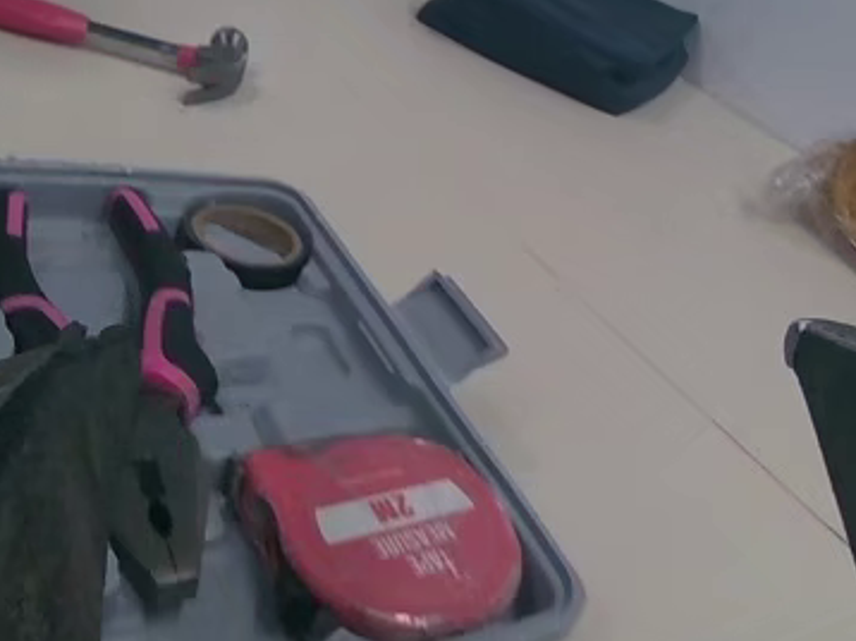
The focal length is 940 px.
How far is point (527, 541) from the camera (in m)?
0.222
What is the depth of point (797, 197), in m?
0.628
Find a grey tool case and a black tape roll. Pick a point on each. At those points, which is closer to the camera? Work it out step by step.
Grey tool case: at (319, 359), depth ≈ 26.6 cm
Black tape roll: at (266, 228), depth ≈ 32.1 cm
Depths: 26.6 < 32.1
Closer to the camera: grey tool case
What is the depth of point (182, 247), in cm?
30.1
